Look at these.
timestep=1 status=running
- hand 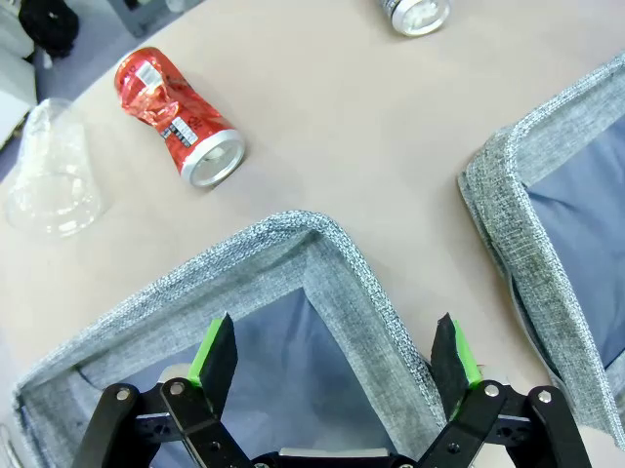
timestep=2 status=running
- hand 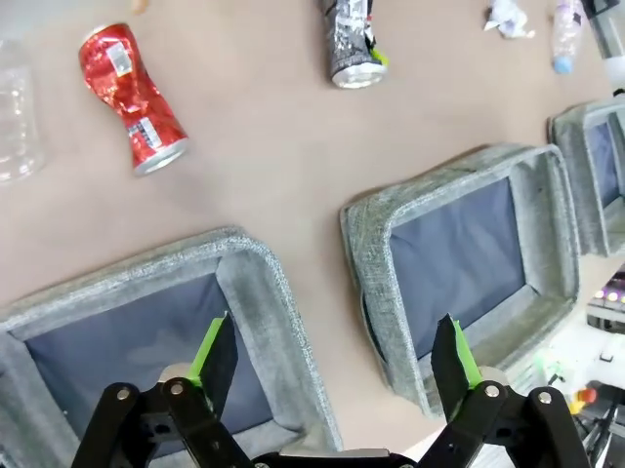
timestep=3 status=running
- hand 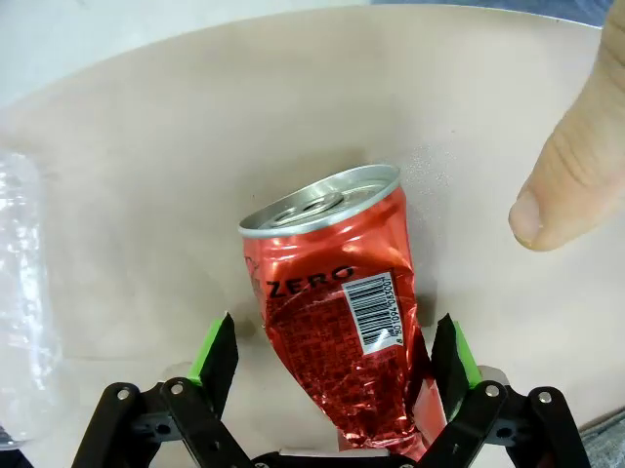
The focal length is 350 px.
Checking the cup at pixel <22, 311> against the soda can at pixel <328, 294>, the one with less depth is the soda can.
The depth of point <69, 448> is 7.5 inches.
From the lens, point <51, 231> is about 5.2 inches away.
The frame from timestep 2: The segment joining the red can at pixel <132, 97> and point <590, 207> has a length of 22.4 inches.
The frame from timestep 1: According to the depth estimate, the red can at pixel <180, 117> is 8.3 inches from the camera.
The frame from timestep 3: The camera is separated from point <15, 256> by 5.4 inches.
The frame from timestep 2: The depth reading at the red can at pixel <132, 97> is 8.8 inches.
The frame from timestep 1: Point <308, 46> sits 10.2 inches from the camera.
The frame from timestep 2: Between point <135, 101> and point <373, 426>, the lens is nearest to point <135, 101>.
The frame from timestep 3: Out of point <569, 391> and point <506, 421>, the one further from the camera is point <569, 391>.
